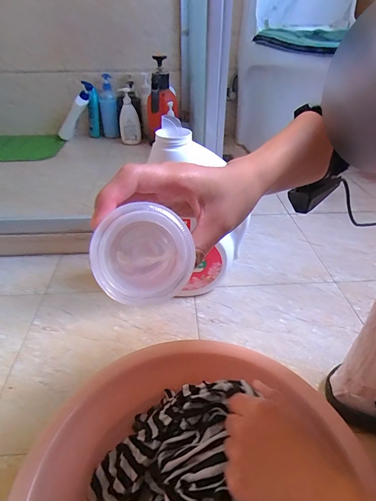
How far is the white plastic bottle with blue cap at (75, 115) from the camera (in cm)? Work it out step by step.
Endpoints: (86, 92), (62, 140)
Physical size ≈ 24.0 cm
Apparent size = √((86 − 62)² + (140 − 92)²) = 54 px
Focal length ≈ 320 px
Distance from the camera = focal length × physical size / apparent size = 320 × 24.0 / 54 = 142.2 cm
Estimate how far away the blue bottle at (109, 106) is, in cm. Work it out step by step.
Endpoints: (104, 73), (112, 139)
Physical size ≈ 30.4 cm
Apparent size = √((112 − 104)² + (139 − 73)²) = 66 px
Distance from the camera = focal length × physical size / apparent size = 320 × 30.4 / 66 = 147.4 cm
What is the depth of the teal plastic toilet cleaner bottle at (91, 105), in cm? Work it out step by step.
Endpoints: (88, 82), (97, 138)
Physical size ≈ 25.5 cm
Apparent size = √((97 − 88)² + (138 − 82)²) = 57 px
Distance from the camera = focal length × physical size / apparent size = 320 × 25.5 / 57 = 143.2 cm
